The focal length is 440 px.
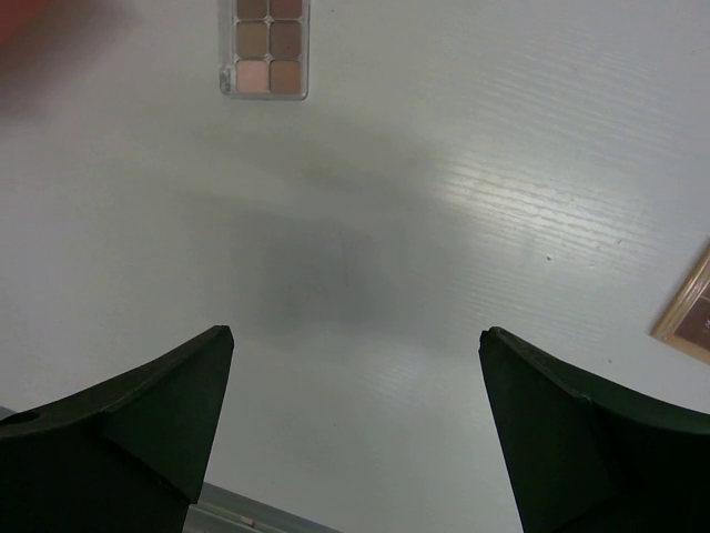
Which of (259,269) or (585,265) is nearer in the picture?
(585,265)

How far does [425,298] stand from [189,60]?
0.689ft

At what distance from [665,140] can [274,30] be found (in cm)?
23.5

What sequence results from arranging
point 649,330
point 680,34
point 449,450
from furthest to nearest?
point 449,450 > point 649,330 > point 680,34

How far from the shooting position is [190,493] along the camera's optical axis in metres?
0.112

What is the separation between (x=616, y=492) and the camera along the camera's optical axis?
7.2 cm

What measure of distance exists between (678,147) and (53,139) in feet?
1.281

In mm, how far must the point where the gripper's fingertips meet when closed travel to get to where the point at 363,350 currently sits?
147

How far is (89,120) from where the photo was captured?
0.285 meters

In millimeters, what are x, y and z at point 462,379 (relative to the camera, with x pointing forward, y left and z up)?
(287, -65, -71)

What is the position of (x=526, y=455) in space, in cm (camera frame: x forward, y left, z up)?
(11.0, -4.1, -4.7)

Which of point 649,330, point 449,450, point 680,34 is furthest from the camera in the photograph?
point 449,450

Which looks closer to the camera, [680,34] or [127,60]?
[680,34]

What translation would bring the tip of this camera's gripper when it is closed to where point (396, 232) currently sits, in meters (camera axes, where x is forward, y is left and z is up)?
(0.126, -0.024, 0.046)

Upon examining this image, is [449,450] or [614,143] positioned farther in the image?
[449,450]

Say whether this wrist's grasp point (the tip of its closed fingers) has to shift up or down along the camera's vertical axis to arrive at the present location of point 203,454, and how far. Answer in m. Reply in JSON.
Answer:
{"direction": "down", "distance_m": 0.030}

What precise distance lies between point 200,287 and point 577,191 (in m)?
0.249

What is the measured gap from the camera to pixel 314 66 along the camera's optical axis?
0.261 meters

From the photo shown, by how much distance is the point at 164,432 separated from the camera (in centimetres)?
9.8

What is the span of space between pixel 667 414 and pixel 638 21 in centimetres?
24.9

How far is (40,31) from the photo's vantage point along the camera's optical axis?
278 mm

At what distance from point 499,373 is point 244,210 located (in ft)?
0.677

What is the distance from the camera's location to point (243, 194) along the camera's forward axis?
282mm

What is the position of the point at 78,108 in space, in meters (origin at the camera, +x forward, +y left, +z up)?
(0.284, 0.188, 0.108)

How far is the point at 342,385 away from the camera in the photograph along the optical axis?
299 millimetres

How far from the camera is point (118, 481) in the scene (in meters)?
0.079

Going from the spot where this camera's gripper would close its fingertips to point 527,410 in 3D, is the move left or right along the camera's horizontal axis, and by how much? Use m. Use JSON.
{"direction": "right", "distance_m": 0.044}
